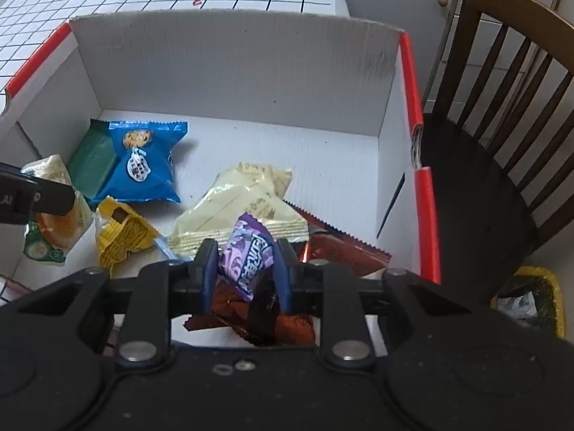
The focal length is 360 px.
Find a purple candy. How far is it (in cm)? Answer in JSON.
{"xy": [247, 259], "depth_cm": 13.5}
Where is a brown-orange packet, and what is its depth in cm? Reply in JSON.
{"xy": [254, 322], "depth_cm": 16.2}
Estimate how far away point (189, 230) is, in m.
0.19
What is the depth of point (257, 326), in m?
0.16
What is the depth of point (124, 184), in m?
0.25
